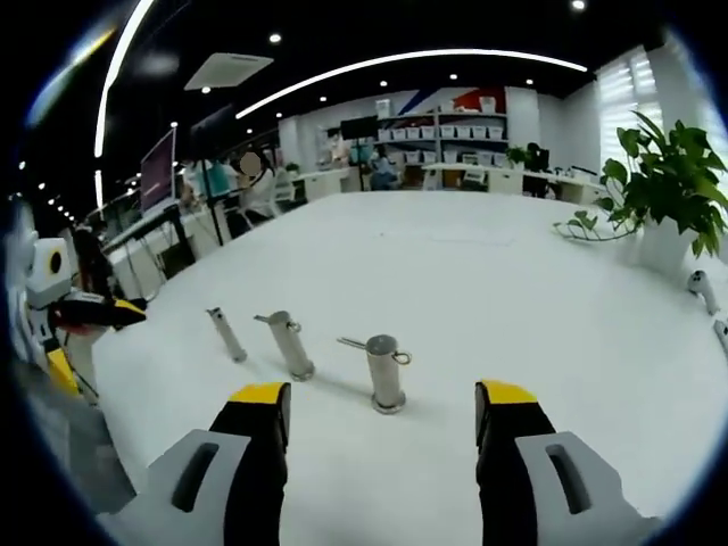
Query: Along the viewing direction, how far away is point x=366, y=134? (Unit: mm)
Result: 3400 mm.
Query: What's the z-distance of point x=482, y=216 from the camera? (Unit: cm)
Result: It's 58.3 cm away.
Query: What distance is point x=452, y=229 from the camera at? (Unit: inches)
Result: It's 20.1 in away.
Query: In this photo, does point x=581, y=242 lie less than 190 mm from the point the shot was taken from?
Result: No.
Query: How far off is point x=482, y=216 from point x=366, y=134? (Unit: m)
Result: 3.567 m
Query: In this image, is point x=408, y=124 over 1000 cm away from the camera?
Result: No.
